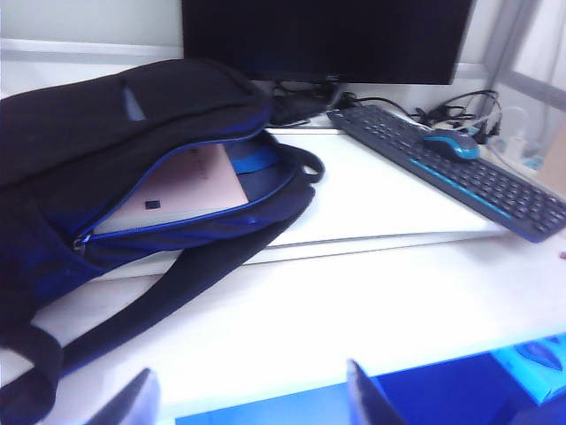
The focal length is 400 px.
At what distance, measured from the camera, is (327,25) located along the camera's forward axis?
709mm

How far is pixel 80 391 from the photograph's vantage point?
35.2 centimetres

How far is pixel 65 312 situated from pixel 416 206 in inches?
18.24

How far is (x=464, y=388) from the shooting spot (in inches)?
33.67

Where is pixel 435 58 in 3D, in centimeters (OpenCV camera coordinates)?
(28.6, -30.6, 79.7)

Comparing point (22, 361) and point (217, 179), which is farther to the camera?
point (217, 179)

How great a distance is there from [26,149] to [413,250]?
1.622 feet

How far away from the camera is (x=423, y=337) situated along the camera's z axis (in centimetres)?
46.0

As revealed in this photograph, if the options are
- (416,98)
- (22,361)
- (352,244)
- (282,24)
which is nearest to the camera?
(22,361)

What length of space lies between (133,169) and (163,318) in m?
0.154

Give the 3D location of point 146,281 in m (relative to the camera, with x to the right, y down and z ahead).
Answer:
(-0.167, 0.078, 0.467)

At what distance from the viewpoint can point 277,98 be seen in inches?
31.00

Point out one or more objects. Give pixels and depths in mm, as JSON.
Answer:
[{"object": "white raised board", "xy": [371, 204], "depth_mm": 574}, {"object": "backpack", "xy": [107, 158], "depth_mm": 363}, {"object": "book", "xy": [186, 185], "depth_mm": 473}]

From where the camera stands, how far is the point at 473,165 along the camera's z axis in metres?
0.669

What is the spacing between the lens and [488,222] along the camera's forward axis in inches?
22.55

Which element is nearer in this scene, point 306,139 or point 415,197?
point 415,197

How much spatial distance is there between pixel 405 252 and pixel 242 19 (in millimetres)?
461

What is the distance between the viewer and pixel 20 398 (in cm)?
29.1
